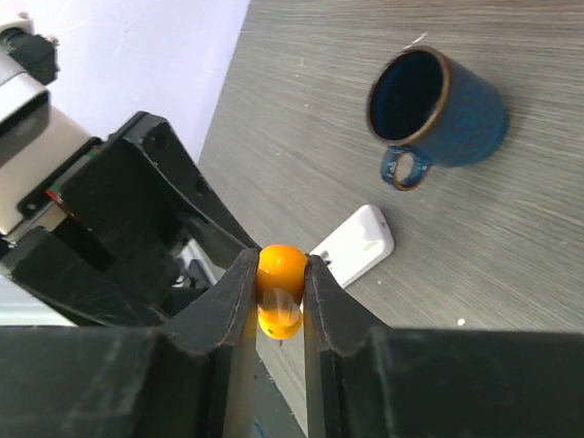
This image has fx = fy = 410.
When the spot at (47,71) and the spot at (468,241) are compared by distance to the camera, the closer is the spot at (47,71).
The z-distance from the camera to the spot at (558,307) is 23 cm.
From the camera, the spot at (95,52) is more distant than the spot at (277,86) by 10 cm.
Of the two, the spot at (196,24) and the spot at (27,198), the one nearest the camera is the spot at (27,198).
The direct distance between the spot at (558,307) and the spot at (196,24) works out to 69 cm.
